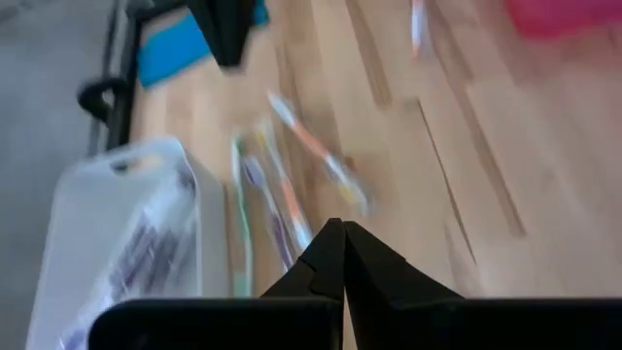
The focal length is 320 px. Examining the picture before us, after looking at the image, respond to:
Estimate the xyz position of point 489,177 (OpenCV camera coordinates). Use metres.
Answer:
(0.152, 0.000, 0.271)

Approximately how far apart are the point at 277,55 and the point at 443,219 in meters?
0.28

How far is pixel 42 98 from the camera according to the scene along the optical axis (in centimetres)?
200.8

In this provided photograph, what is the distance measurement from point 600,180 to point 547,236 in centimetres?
6.3

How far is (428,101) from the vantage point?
1.030ft

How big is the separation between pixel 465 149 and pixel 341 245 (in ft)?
0.80

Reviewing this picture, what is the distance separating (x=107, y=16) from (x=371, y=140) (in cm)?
260.6

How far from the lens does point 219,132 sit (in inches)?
14.72

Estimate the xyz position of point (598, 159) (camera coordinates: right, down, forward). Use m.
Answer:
(0.231, -0.015, 0.253)

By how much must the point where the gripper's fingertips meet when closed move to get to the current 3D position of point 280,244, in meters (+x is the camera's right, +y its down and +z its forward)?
(-0.041, 0.043, 0.186)

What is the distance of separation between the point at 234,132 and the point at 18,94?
2611mm

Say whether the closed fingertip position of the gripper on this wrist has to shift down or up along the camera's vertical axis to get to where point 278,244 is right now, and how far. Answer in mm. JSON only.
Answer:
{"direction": "down", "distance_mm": 44}

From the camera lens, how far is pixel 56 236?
278 mm

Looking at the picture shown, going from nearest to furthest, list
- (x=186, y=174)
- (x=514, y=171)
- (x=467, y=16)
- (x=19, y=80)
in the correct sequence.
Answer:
(x=514, y=171) < (x=186, y=174) < (x=467, y=16) < (x=19, y=80)

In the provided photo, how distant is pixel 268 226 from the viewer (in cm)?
30.8

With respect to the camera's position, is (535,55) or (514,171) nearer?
(514,171)

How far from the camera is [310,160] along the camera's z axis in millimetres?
325

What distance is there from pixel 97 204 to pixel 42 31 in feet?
9.57

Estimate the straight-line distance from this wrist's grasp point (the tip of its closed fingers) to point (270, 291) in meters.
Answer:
0.05

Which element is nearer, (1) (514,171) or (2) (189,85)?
(1) (514,171)

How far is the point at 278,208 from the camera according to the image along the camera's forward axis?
311mm

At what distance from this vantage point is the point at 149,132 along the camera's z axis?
407mm

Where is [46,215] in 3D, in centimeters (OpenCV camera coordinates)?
(-137.9, 19.3, 160.4)

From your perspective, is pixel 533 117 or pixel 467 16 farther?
pixel 467 16

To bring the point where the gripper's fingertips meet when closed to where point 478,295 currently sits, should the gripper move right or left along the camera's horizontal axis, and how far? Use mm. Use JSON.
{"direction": "right", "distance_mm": 117}

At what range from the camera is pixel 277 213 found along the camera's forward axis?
307mm

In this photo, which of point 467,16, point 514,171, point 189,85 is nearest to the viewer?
point 514,171
